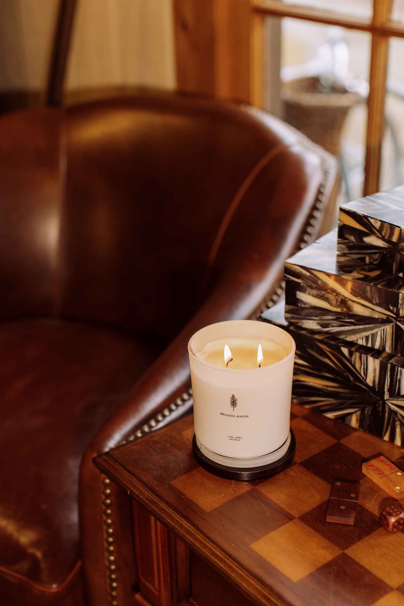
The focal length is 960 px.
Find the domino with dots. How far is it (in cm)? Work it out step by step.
Pixel: (343, 502)
Edges: (338, 523), (347, 481)
Span in pixels = √((347 − 338)² + (523 − 481)²) = 43 px
Real span ≈ 3.9 cm
Distance from the camera = focal length × real span ÷ span in pixels = 960 × 3.9 ÷ 43 = 87.1 cm
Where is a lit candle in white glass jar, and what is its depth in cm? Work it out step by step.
Pixel: (241, 391)
Edges: (239, 320), (244, 467)
Span in pixels = √((244 − 239)² + (467 − 320)²) = 147 px
Real span ≈ 13.5 cm
Distance from the camera = focal length × real span ÷ span in pixels = 960 × 13.5 ÷ 147 = 88.2 cm
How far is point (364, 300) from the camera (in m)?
0.908
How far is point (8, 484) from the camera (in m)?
1.149
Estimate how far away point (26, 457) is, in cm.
118.2
